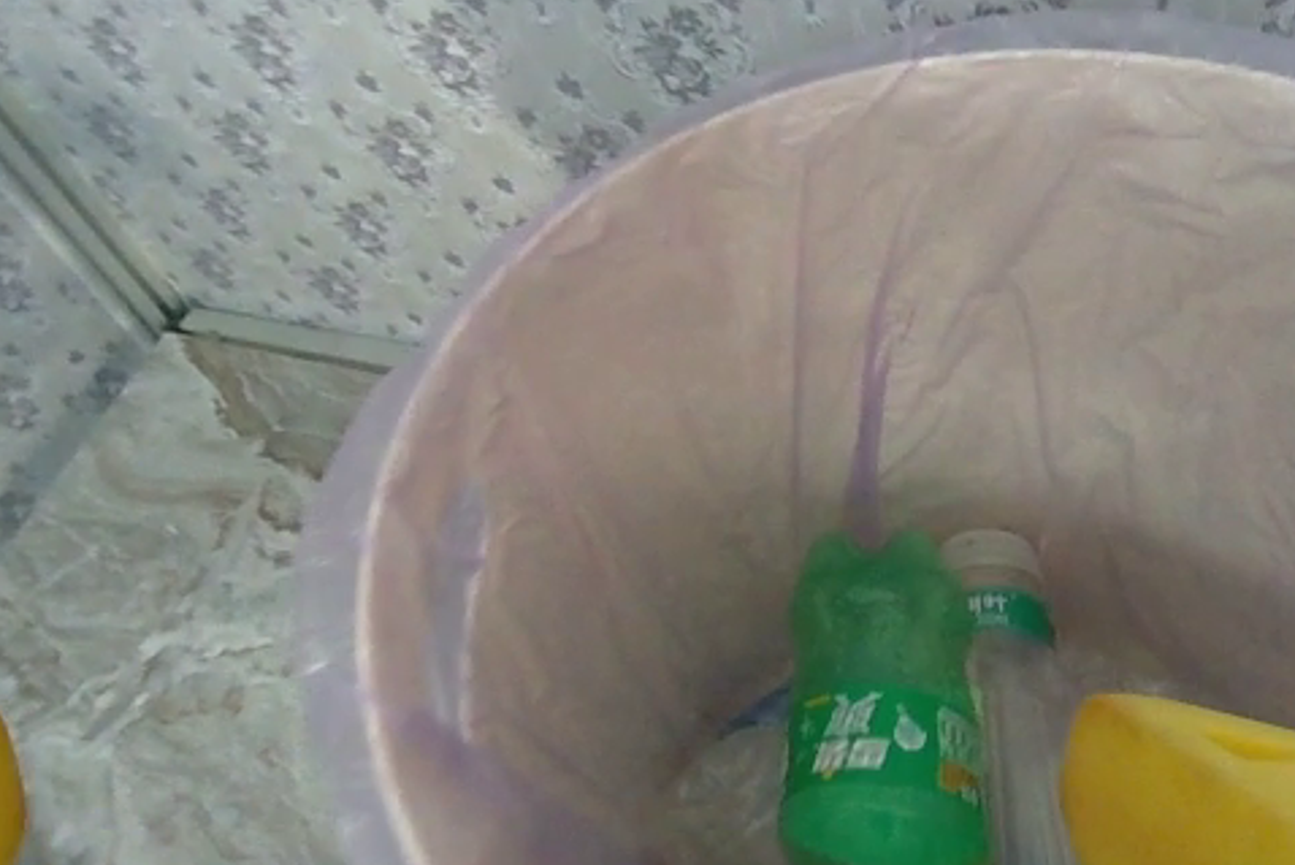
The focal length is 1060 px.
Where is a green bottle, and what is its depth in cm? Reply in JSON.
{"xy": [887, 841], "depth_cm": 29.9}
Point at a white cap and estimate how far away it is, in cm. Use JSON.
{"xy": [982, 549], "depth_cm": 41.4}
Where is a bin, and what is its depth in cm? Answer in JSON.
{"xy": [1049, 277], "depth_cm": 32.3}
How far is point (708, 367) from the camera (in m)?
0.350
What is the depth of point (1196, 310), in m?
0.300
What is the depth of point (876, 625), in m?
0.339
